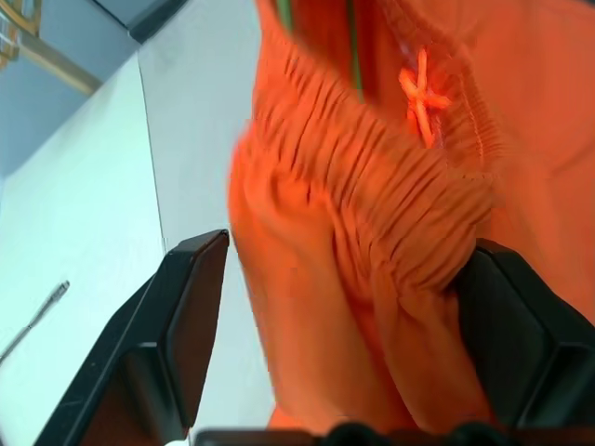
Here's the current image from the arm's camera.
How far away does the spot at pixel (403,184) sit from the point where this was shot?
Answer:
79mm
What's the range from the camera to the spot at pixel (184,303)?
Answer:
69mm
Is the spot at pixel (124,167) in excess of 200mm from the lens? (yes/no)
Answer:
yes
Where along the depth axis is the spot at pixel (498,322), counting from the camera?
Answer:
73mm
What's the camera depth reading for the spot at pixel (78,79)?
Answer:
650mm
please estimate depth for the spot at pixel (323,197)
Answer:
84mm
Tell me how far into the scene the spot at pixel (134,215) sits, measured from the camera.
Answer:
440mm
